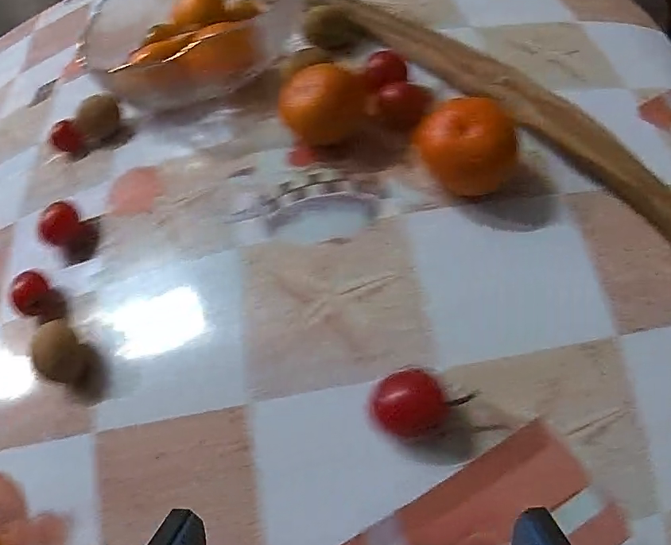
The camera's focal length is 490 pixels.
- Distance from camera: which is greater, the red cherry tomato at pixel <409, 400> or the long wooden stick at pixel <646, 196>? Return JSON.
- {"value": "long wooden stick"}
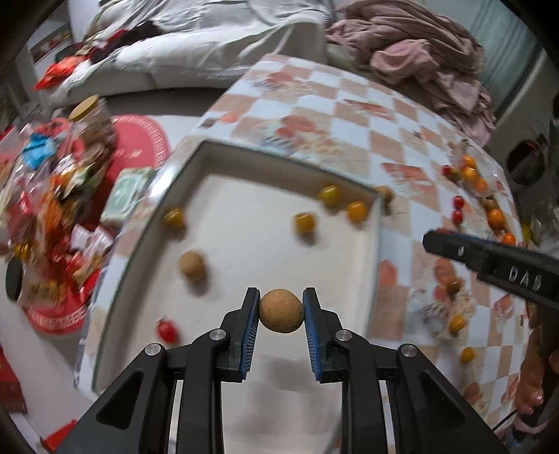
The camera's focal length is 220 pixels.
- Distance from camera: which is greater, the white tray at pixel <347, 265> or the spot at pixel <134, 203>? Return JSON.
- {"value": "spot at pixel <134, 203>"}
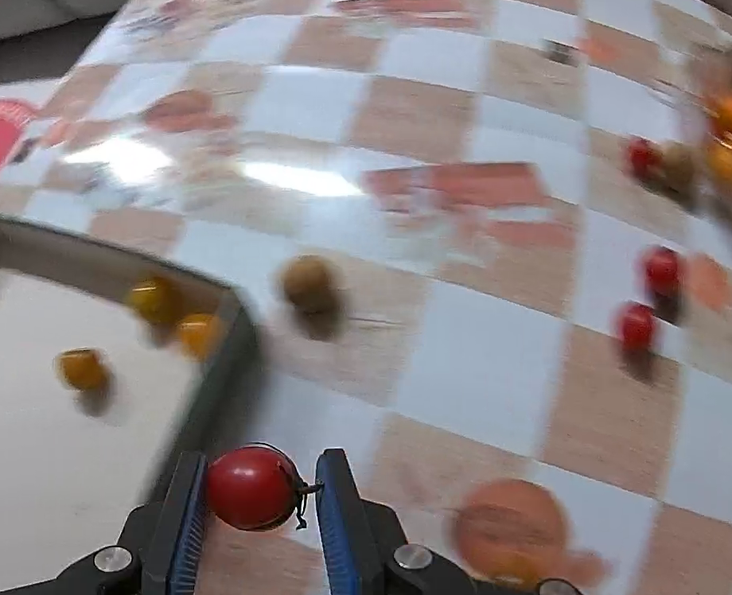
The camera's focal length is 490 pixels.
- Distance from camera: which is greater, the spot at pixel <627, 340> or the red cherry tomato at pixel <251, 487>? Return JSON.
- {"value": "spot at pixel <627, 340>"}
